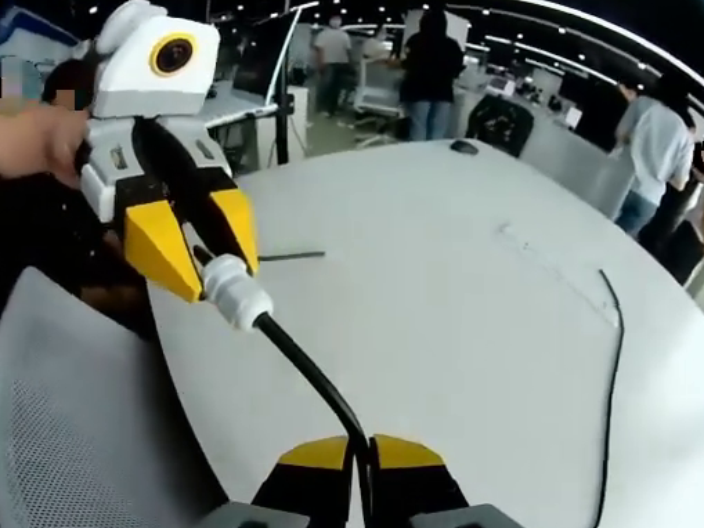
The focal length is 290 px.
Estimate the camera's range to point (x=347, y=55). Use cm.
=> approx. 337.8cm
Calculate the distance from point (x=98, y=332) to point (x=347, y=55). Use cm.
=> approx. 436.5cm
Along the viewing direction, how far away is point (x=98, y=332) in cm?
=> approx. 25.3cm
How far back from point (x=473, y=340) is point (x=392, y=165) along the optical axis in cm?
=> approx. 38.9cm
How far is it from point (x=364, y=383) over to point (x=269, y=289) in cm?
=> approx. 17.1cm
